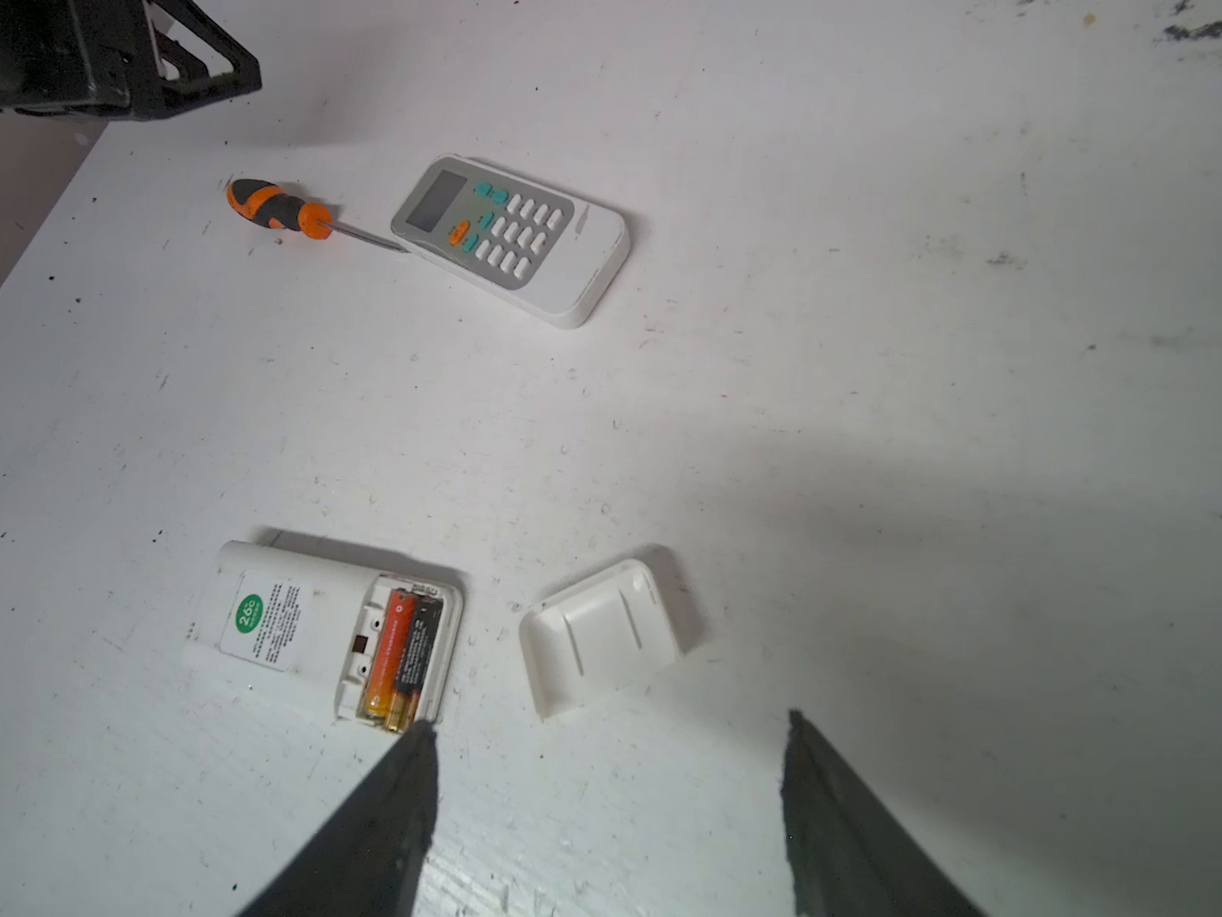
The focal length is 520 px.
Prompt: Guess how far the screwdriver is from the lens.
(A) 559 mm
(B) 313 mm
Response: B

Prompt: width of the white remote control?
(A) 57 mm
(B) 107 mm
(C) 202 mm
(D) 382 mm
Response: A

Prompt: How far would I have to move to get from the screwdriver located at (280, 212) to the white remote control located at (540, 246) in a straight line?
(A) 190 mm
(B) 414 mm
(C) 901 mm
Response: A

